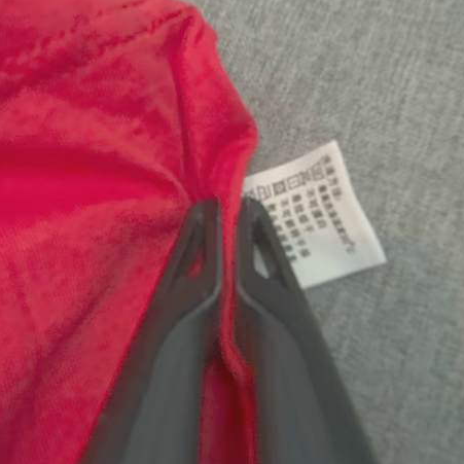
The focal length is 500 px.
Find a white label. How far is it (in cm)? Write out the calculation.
Pixel: (301, 188)
Opposite edges: (288, 163), (337, 277)
Apparent span = sqrt((337 - 288)^2 + (277 - 163)^2) = 124 px
Real span ≈ 2.5 cm
Depth = focal length * real span / apparent span = 500 * 2.5 / 124 = 10.1 cm
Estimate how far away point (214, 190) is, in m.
0.102
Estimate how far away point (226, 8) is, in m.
0.114
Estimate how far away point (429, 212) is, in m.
0.101
